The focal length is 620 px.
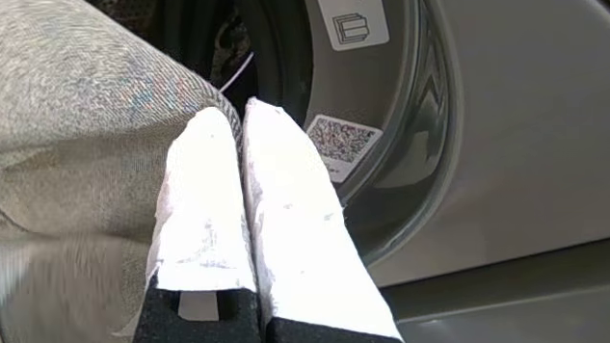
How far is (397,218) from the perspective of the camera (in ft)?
1.21

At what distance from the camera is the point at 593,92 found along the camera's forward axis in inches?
9.33

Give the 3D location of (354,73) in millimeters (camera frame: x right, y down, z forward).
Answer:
(25, -53, 343)

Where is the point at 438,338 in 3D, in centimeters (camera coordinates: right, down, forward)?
(9.7, 12.5, 50.1)

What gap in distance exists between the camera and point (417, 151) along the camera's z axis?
33.2 cm

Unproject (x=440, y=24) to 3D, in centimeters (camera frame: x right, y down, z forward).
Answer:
(4.3, -4.8, 21.4)

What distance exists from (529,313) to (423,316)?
0.08m

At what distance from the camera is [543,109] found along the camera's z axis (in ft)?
0.82

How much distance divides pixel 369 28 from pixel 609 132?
0.372 feet

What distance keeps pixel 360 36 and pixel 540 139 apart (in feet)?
0.33

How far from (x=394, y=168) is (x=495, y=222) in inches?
2.27

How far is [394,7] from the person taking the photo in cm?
30.2

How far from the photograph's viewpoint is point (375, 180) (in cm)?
38.8

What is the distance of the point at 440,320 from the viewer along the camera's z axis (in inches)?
19.21

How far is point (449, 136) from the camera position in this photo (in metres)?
0.28

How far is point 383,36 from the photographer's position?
31.8 centimetres
